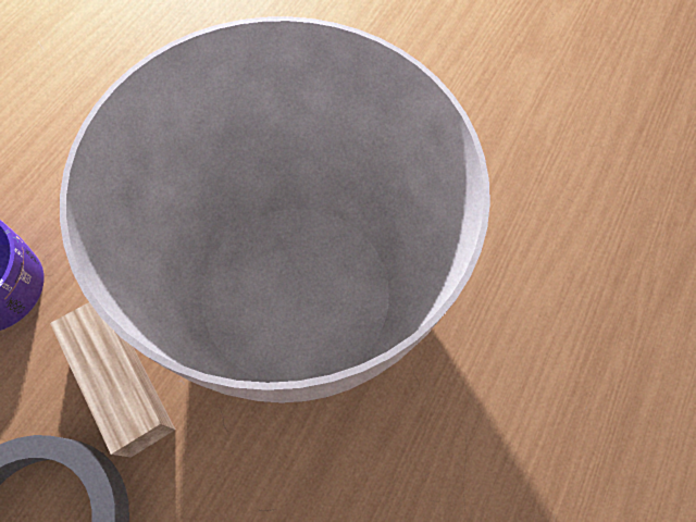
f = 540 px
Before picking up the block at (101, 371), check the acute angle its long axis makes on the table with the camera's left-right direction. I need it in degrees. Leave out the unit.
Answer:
57
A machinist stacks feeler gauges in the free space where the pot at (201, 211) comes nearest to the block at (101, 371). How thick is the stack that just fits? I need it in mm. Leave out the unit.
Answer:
34
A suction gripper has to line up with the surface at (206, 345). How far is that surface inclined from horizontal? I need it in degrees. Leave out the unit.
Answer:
73
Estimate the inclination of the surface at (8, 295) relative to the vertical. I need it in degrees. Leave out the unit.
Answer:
2
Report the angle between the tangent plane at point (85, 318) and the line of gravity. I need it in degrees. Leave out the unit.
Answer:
90
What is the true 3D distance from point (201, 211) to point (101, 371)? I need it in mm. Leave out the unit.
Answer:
116
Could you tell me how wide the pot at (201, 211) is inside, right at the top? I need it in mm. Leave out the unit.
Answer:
180
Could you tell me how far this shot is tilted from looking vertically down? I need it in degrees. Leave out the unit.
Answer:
23
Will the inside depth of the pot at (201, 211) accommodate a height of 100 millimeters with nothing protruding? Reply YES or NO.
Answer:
YES.
